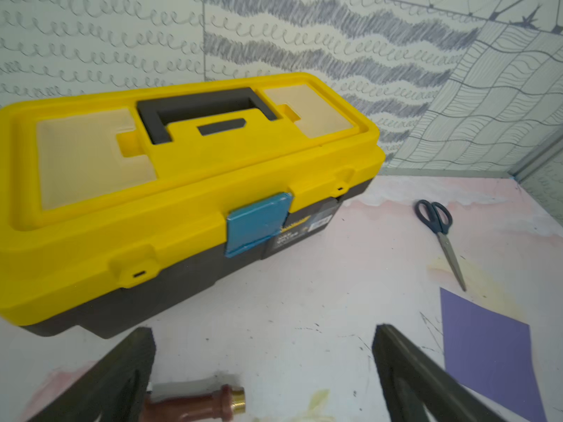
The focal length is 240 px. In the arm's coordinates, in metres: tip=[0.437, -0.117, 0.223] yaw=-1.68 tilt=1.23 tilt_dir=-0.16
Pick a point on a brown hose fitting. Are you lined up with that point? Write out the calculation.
Brown hose fitting: at (217, 405)
Spot straight below the gripper: (237, 399)
Offset right in the image ≈ -0.019 m
Offset up in the image ≈ -0.004 m
Image right, in the arm's axes = (cos(yaw), sin(yaw)) = (cos(-1.68), sin(-1.68)) = (-0.109, -0.994)
Image up, in the arm's axes = (-sin(yaw), cos(yaw)) = (0.994, -0.109)
Move = offset right × image right + offset up × image up = -0.019 × (-0.109, -0.994) + (-0.004) × (0.994, -0.109) = (-0.002, 0.019) m
Goal = tip + move = (0.437, -0.117) + (-0.002, 0.019) = (0.435, -0.098) m
Length of the move = √((-0.002)² + 0.019²) = 0.019 m
Lined up (within 0.02 m)? 0.019 < 0.02, so yes
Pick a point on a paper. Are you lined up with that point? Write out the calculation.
Paper: at (487, 340)
Spot straight below the gripper: (237, 399)
Offset right in the image ≈ 0.347 m
Offset up in the image ≈ 0.068 m
Image right, in the arm's axes = (cos(yaw), sin(yaw)) = (cos(-1.68), sin(-1.68)) = (-0.109, -0.994)
Image up, in the arm's axes = (-sin(yaw), cos(yaw)) = (0.994, -0.109)
Move = offset right × image right + offset up × image up = 0.347 × (-0.109, -0.994) + 0.068 × (0.994, -0.109) = (0.030, -0.352) m
Goal = tip + move = (0.437, -0.117) + (0.030, -0.352) = (0.467, -0.469) m
Length of the move = √(0.030² + (-0.352)²) = 0.353 m
Lined up (within 0.02 m)? 0.353 ≥ 0.02, so no
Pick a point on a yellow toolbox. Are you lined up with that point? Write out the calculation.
Yellow toolbox: at (152, 188)
Spot straight below the gripper: (237, 399)
Offset right in the image ≈ -0.077 m
Offset up in the image ≈ 0.094 m
Image right, in the arm's axes = (cos(yaw), sin(yaw)) = (cos(-1.68), sin(-1.68)) = (-0.109, -0.994)
Image up, in the arm's axes = (-sin(yaw), cos(yaw)) = (0.994, -0.109)
Move = offset right × image right + offset up × image up = -0.077 × (-0.109, -0.994) + 0.094 × (0.994, -0.109) = (0.102, 0.066) m
Goal = tip + move = (0.437, -0.117) + (0.102, 0.066) = (0.539, -0.051) m
Length of the move = √(0.102² + 0.066²) = 0.121 m
Lined up (within 0.02 m)? 0.121 ≥ 0.02, so no
